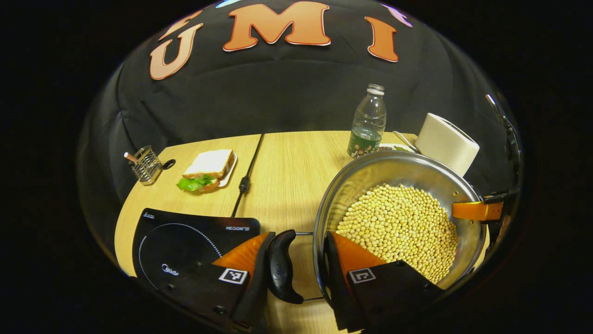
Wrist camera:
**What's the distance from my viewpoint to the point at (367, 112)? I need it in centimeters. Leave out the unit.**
22.2

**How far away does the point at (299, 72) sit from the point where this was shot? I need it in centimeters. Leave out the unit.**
33.9

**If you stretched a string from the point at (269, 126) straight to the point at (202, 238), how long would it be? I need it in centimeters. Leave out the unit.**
44.3

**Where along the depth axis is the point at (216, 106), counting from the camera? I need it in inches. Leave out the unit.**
16.1

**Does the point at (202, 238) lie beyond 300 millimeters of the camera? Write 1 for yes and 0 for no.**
0

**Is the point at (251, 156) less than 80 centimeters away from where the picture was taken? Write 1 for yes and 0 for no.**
1

